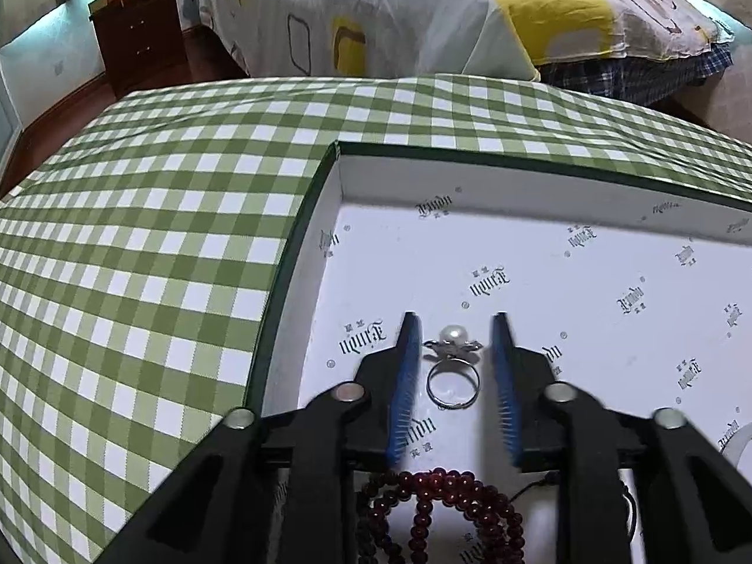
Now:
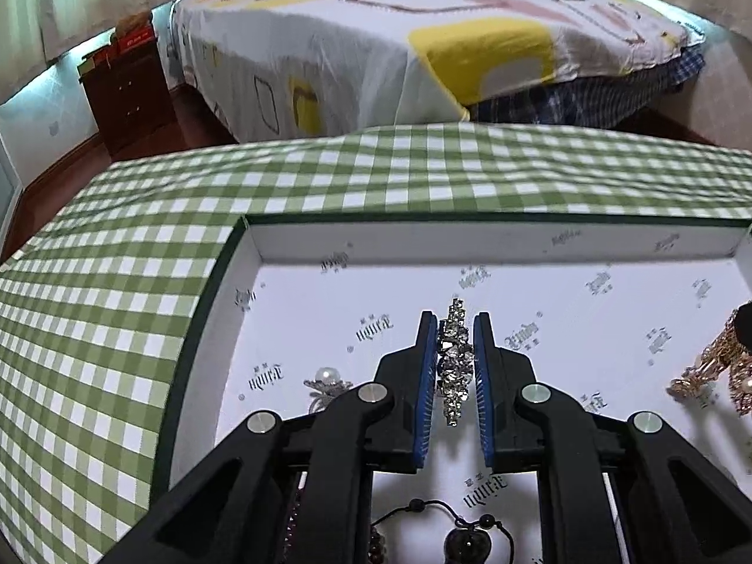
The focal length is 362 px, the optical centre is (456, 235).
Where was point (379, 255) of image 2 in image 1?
[488, 203]
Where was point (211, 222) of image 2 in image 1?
[269, 152]
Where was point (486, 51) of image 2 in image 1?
[559, 15]
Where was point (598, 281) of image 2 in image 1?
[684, 253]
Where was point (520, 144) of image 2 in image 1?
[590, 112]
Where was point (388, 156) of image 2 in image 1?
[465, 104]
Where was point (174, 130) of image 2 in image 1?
[184, 72]
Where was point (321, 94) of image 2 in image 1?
[373, 36]
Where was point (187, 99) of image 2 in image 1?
[199, 41]
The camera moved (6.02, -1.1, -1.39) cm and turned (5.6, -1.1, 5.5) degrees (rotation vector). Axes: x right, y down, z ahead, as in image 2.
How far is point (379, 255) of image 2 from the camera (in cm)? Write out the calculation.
In image 1: (488, 203)
Lens distortion: small
Without the rotation = (488, 203) rotated by (-5.6, 1.1, -5.5) degrees = (493, 235)
Parallax in x = 493 − 379 = 114 px
Pixels from centre = 493 − 456 = 37 px
Depth = (focal length × move right − pixels from centre × move ahead) / parallax = (362 × 6.02 − 37 × (-1.39)) / 114 = (2179.24 − (-51.43)) / 114 = 2230.67 / 114 = 19.6 cm
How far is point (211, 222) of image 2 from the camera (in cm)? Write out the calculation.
In image 1: (269, 152)
Lens distortion: too large to triangulate
Estimated depth ≈ 21.2 cm
